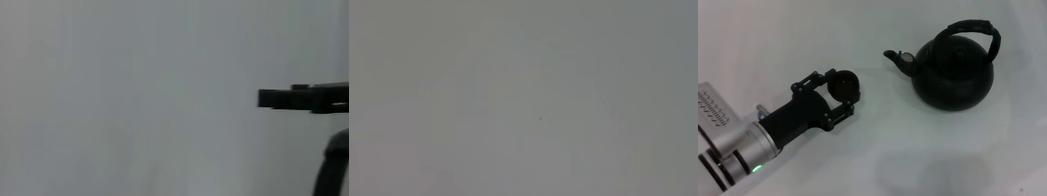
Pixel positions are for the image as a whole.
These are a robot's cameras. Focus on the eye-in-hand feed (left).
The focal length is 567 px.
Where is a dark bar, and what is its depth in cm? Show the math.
Pixel: (335, 99)
Endpoints: (335, 113), (336, 84)
Apparent size = sqrt((336 - 335)^2 + (113 - 84)^2) = 29 px
True size: about 2.2 cm
Distance from the camera = focal length * true size / apparent size = 567 * 2.2 / 29 = 43.0 cm
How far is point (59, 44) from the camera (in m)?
0.547
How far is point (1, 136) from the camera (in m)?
0.516
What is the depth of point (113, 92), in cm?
60.7
